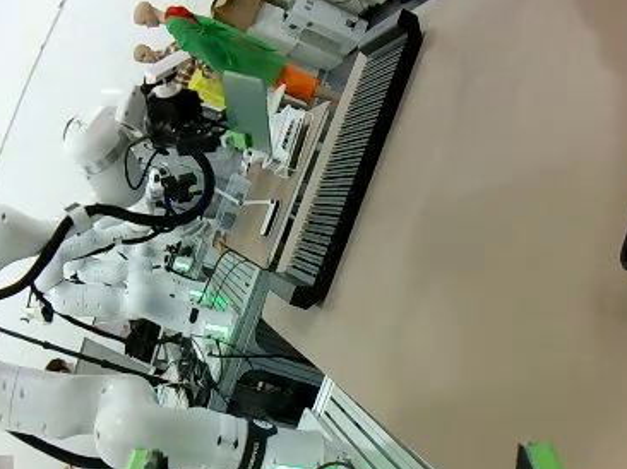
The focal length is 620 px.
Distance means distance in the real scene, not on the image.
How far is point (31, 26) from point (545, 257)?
5.546m

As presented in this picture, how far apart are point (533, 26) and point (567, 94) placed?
14.0cm

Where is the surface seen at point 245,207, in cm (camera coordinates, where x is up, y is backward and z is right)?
(11.6, -264.0, -29.0)

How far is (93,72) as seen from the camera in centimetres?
519.0

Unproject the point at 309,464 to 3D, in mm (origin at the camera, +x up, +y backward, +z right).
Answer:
(-389, -995, -8)

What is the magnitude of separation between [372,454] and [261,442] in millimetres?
202

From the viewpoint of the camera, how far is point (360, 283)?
0.794 metres

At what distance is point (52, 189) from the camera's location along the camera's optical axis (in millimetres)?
5232

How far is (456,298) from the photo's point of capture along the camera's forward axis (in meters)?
0.566

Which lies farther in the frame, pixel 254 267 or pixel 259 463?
pixel 254 267

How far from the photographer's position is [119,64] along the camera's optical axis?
526.0 centimetres

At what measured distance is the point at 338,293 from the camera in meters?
0.857

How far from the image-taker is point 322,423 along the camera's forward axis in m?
1.095

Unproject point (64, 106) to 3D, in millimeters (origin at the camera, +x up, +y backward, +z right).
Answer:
(1168, -5153, -2221)

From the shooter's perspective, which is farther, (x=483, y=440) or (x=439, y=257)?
(x=439, y=257)

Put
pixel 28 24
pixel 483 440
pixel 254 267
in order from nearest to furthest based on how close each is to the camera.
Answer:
pixel 483 440 < pixel 254 267 < pixel 28 24

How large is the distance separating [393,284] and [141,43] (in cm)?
517.6

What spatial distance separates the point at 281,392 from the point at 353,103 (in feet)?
5.514

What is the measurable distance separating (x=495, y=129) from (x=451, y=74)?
0.589 feet

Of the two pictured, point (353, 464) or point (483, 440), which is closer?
point (483, 440)

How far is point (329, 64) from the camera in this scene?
18.801 ft

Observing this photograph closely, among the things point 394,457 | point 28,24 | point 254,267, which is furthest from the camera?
point 28,24

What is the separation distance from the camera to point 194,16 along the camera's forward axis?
4.053 meters
